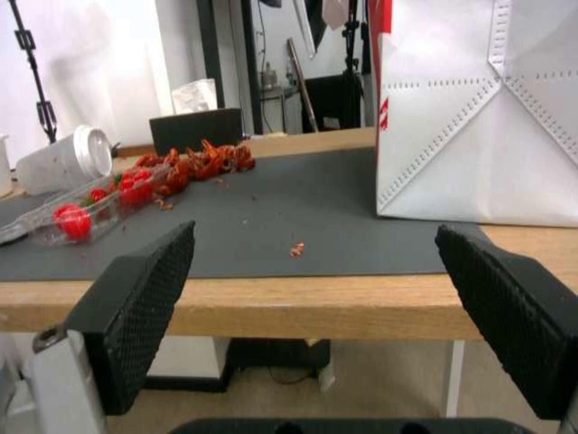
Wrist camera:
Going straight from the surface at x=347, y=263 to the surface at x=298, y=258 covers 0.042 m.
The distance from the surface at x=553, y=64 to the surface at x=280, y=320 is 0.250 m.
The camera sees the surface at x=72, y=83 at a depth of 0.894 m.
In this image, the depth of the surface at x=298, y=258 is roughly 0.250 m.
The straight-line distance between the surface at x=93, y=354 and the surface at x=72, y=83 is 1.093 m.
The surface at x=545, y=195 is at a depth of 0.239 m.
In this image, the depth of the surface at x=553, y=64 is roughly 0.219 m.
The camera is separated from the surface at x=280, y=320 by 0.203 m.
